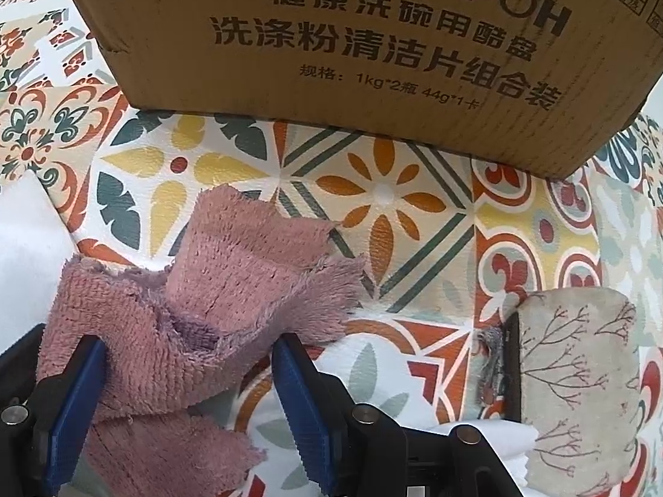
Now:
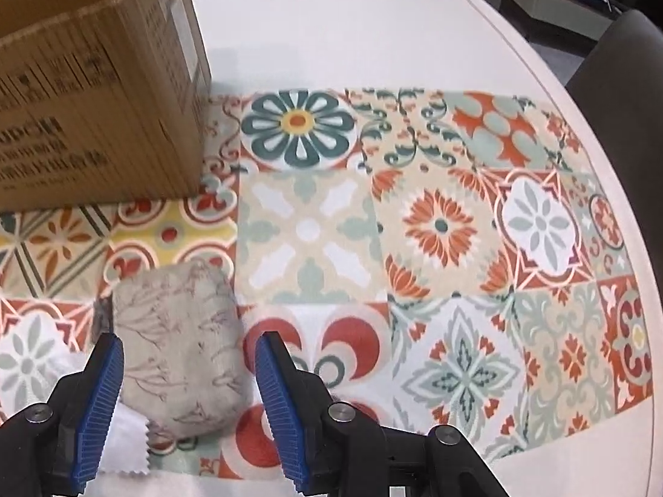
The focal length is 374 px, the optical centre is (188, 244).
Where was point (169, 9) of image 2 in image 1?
out of view
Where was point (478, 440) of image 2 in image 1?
out of view
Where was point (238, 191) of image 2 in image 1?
[589, 191]
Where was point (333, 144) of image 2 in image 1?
[630, 160]
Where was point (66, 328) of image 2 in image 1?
[429, 373]
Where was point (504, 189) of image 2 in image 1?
out of view
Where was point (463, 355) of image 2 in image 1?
out of view
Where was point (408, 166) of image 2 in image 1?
out of view
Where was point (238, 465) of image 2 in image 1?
out of view
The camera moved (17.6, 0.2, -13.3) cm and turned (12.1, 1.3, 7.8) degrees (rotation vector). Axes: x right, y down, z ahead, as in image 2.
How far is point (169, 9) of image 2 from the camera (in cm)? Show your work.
Same point in image 1: out of view, so can't triangulate
Estimated depth ~ 19.4 cm
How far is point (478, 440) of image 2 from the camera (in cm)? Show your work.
Same point in image 1: out of view, so can't triangulate
Estimated depth ~ 13.4 cm
